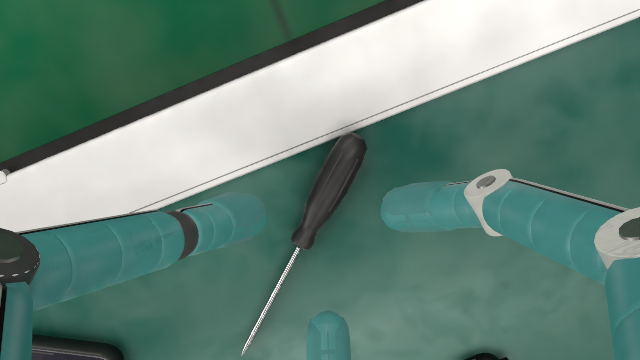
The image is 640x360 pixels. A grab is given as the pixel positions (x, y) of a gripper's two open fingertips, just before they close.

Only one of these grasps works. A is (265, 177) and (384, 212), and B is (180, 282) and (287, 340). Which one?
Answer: A

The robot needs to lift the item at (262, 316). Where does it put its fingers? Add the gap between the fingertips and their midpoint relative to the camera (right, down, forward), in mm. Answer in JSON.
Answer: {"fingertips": [[292, 178], [350, 214]], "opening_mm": 33, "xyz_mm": [1, 8, 245]}

